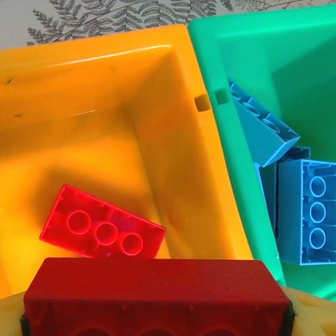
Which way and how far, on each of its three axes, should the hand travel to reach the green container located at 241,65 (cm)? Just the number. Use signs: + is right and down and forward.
(5.4, -5.9, 13.2)
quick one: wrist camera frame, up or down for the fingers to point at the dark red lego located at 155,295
up
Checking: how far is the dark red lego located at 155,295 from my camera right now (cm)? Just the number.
7.4
